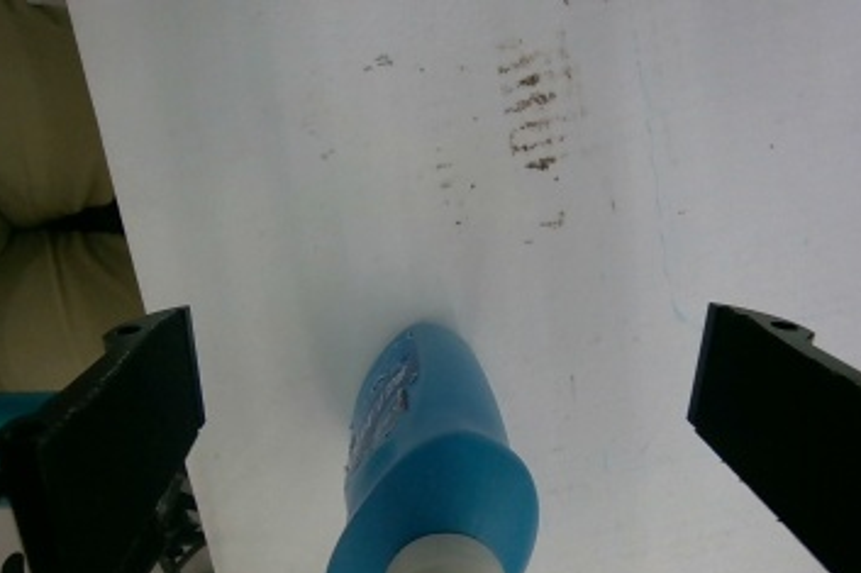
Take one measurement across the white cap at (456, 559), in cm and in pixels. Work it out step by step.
Actual size ≈ 2.6 cm
Edges: (393, 559), (496, 559)
Size in the image = 496 - 393 = 103 px
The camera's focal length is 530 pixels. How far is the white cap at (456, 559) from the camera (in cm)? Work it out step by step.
Distance = focal length * actual size / size in the image = 530 * 2.6 / 103 = 13.4 cm
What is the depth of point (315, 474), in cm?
32.3
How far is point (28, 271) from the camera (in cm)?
45.4
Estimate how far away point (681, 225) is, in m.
0.299
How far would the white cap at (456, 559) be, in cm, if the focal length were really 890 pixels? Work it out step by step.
Distance = focal length * actual size / size in the image = 890 * 2.6 / 103 = 22.5 cm
